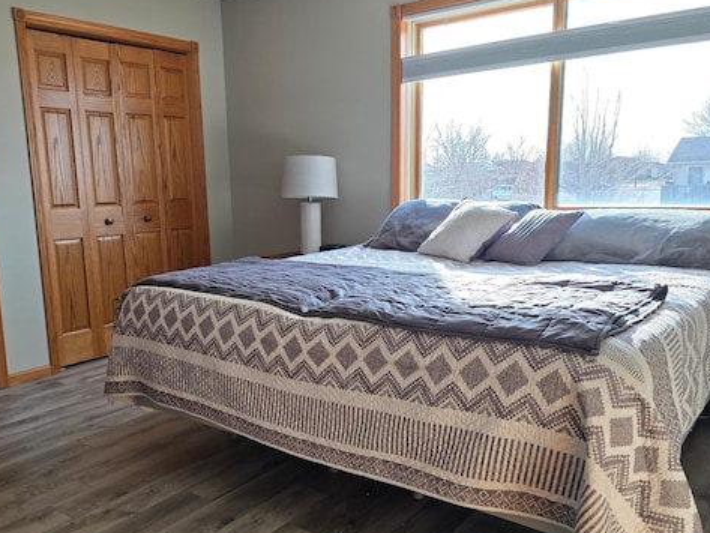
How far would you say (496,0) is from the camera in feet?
11.5

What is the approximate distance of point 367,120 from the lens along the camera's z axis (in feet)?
13.0

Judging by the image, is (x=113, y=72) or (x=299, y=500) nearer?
(x=299, y=500)

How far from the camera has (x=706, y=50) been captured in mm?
3041

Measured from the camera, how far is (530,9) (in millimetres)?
3487

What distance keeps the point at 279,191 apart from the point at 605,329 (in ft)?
10.5

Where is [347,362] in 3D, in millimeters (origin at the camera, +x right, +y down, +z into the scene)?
(-23, 284, 1818)

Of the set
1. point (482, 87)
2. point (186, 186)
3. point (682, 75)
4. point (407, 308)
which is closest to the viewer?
point (407, 308)

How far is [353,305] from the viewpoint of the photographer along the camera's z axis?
192 centimetres

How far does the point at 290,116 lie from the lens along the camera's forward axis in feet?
14.2

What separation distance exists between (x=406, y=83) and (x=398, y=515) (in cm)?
264

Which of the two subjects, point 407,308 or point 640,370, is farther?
point 407,308

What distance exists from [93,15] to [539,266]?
2984mm

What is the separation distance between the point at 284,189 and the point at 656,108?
209 centimetres

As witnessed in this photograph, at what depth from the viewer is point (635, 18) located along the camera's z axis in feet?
10.3

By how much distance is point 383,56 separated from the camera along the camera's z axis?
12.7 ft

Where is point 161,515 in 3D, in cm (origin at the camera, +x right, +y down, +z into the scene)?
(-66, 85, 205)

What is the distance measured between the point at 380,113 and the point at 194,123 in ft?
4.66

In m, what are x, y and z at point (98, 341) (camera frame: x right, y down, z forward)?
(-1.67, 0.49, 3.93)

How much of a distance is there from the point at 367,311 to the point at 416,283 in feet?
1.73

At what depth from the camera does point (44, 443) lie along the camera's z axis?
263cm

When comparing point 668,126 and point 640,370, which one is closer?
point 640,370

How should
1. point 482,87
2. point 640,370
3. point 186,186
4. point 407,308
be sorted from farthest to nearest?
point 186,186
point 482,87
point 407,308
point 640,370
